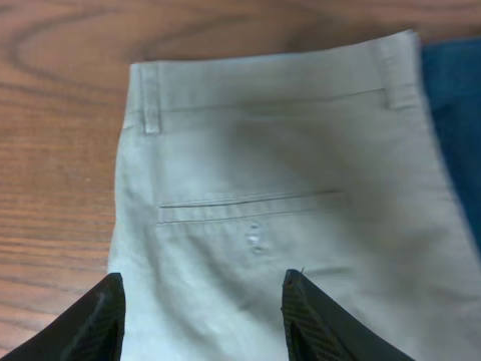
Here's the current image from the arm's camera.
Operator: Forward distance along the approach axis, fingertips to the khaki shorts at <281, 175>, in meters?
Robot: ~0.155 meters
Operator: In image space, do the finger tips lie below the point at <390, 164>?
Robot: yes
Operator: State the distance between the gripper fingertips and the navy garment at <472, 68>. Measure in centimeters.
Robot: ~29.2 centimeters
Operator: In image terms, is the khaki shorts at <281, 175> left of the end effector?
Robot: no
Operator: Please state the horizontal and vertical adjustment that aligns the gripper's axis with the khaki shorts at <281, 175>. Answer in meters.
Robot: right by 0.059 meters and down by 0.029 meters
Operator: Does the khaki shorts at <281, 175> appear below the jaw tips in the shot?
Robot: no
